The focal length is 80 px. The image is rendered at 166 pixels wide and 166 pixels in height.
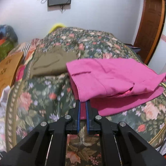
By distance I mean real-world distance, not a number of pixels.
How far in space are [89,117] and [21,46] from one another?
3.552 feet

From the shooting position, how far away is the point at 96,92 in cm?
12.6

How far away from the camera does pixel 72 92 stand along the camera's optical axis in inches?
9.04

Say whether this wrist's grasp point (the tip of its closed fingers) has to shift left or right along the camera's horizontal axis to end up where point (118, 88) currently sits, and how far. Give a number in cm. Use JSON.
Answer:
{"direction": "right", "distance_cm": 6.4}

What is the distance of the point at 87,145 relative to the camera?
0.391 ft

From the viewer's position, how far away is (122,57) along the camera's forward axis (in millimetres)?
396

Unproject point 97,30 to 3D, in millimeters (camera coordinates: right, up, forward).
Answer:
(150, 534, 664)

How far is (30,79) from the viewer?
244 millimetres

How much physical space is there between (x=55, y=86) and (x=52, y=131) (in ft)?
0.603

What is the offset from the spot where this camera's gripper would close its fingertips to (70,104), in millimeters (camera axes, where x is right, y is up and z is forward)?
(-34, -25, 78)

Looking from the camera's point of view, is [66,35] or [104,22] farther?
[104,22]

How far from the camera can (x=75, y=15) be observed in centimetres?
105.6

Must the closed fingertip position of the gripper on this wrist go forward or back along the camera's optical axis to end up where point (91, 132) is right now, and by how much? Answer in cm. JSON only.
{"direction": "back", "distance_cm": 6.6}

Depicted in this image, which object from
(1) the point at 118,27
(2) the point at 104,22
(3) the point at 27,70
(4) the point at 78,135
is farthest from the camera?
(1) the point at 118,27

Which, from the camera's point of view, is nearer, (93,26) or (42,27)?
(42,27)

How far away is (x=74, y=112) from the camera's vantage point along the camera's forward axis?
8.6cm

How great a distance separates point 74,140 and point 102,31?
0.823 metres

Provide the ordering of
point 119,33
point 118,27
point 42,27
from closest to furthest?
point 42,27
point 118,27
point 119,33

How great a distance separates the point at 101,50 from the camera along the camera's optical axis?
39.3 cm

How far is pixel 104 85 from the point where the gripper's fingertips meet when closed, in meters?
0.048

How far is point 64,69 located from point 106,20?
174.3 centimetres

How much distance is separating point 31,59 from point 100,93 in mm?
530

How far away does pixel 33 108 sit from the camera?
0.178m

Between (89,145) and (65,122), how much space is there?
101 mm

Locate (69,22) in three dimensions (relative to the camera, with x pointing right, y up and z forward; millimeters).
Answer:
(-250, 1139, 1156)

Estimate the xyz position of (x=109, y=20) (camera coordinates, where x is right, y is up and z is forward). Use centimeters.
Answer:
(59.5, 138.7, 127.5)

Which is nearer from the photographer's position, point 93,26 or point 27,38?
point 27,38
